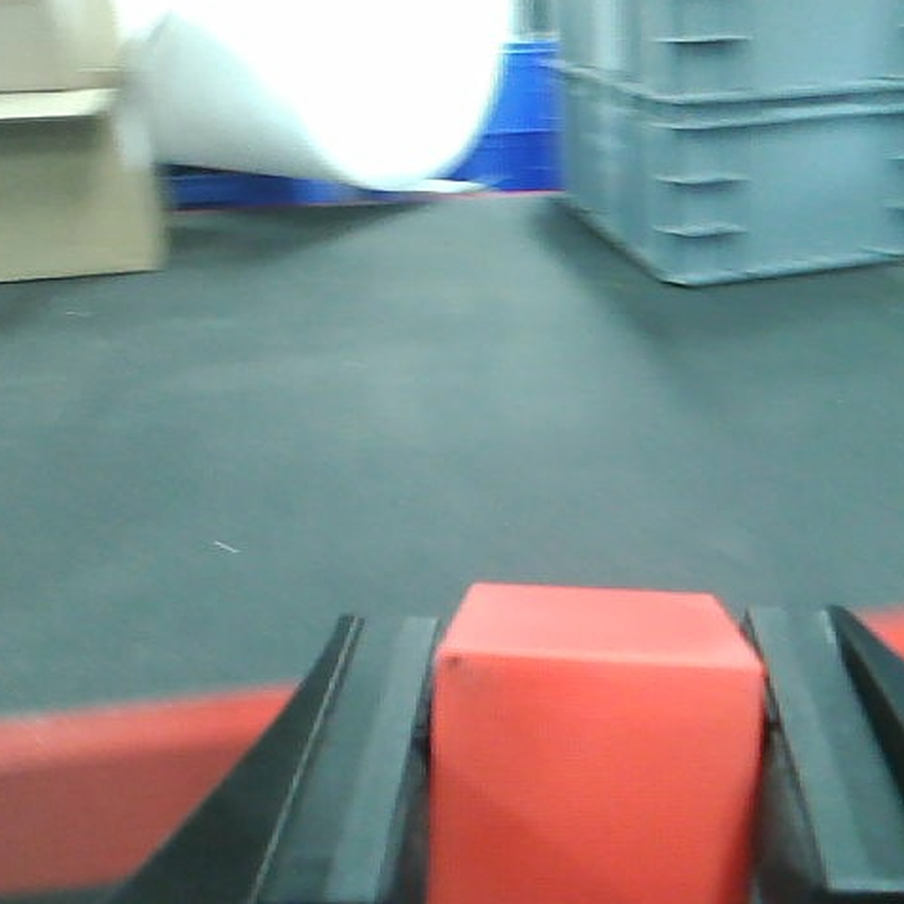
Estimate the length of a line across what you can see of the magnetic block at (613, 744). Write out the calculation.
True size ≈ 3.2 cm
Edges: (430, 744), (763, 744)
Size in pixels = 763 - 430 = 333 px
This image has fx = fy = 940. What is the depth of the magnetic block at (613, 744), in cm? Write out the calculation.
Distance from the camera = focal length * true size / size in pixels = 940 * 3.2 / 333 = 9.0 cm
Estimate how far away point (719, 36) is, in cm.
109.4
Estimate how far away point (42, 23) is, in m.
1.01
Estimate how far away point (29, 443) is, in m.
0.85
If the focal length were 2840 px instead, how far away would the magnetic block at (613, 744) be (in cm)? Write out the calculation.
Distance from the camera = focal length * true size / size in pixels = 2840 * 3.2 / 333 = 27.3 cm
